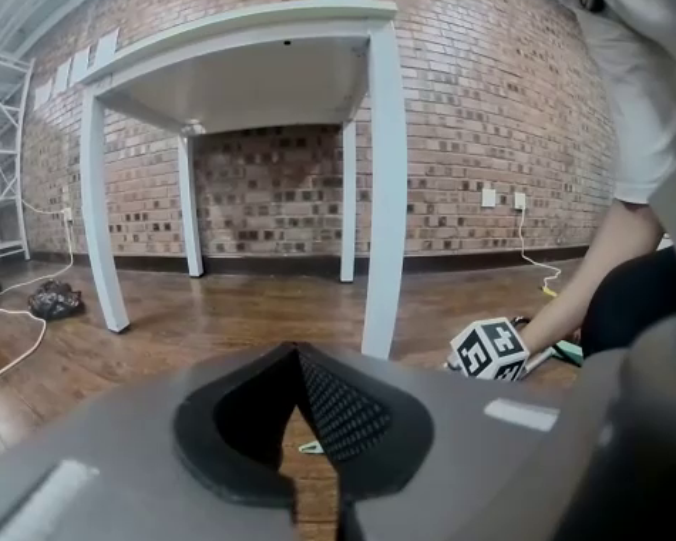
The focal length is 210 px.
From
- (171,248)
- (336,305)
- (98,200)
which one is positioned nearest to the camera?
(98,200)

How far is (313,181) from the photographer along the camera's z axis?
88.9 centimetres

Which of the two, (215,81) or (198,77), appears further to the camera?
(215,81)

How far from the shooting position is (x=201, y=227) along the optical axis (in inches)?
34.76

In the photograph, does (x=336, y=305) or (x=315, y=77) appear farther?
(x=336, y=305)

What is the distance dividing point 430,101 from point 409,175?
1.295 feet

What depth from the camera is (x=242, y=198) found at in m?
0.87

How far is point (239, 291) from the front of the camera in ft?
2.67

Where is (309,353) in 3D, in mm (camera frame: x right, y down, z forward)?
(-12, 40, 100)

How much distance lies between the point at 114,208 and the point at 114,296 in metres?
0.83

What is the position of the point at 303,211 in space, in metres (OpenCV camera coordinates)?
(-0.149, -0.265, 0.927)

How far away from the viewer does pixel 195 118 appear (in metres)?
0.61

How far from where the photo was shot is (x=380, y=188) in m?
0.37

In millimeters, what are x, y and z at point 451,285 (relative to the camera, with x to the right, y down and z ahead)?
(503, 74, 938)

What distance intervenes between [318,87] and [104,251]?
0.78 m

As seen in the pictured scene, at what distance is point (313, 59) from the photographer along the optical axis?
1.121 feet

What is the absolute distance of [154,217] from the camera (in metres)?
0.83

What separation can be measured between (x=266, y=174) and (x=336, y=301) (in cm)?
62.0

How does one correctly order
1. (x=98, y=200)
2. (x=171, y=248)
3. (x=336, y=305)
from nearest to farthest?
(x=98, y=200) < (x=336, y=305) < (x=171, y=248)

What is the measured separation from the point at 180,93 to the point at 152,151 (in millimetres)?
585

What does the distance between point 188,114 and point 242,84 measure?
1.131ft

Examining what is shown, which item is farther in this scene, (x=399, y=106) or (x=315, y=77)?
(x=315, y=77)

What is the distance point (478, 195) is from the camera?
1.01m
